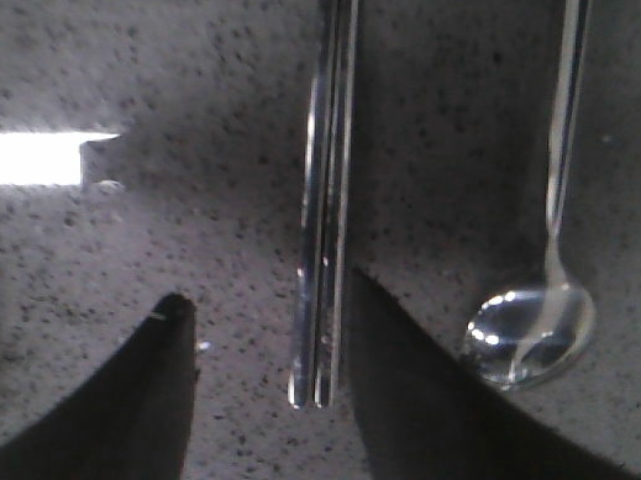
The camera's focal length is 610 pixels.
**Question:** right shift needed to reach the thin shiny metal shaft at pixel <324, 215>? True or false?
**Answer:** True

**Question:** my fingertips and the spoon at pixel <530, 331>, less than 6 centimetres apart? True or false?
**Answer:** False

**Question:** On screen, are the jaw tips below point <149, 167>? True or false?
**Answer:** True

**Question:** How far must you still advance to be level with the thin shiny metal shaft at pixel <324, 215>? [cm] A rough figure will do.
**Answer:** Approximately 6 centimetres

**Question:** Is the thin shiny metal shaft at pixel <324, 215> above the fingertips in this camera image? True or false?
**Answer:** True

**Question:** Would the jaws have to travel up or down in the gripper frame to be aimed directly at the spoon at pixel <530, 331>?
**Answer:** Down

